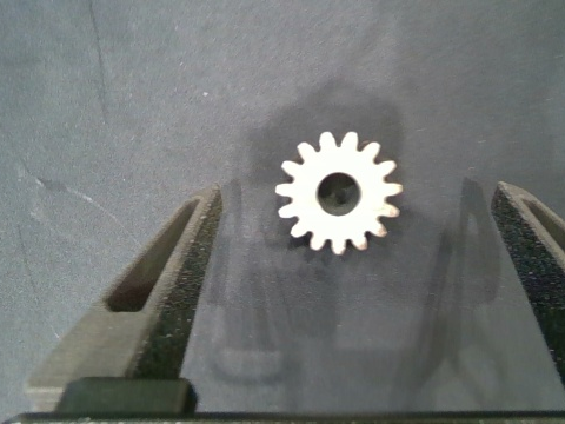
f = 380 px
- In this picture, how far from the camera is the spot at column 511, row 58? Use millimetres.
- roughly 134 millimetres
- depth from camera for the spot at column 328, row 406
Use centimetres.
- roughly 17.2 centimetres
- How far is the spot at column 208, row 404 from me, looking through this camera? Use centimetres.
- roughly 17.8 centimetres
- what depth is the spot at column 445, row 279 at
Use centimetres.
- roughly 15.4 centimetres
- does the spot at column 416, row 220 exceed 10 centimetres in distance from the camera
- yes
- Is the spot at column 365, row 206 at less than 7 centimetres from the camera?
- no
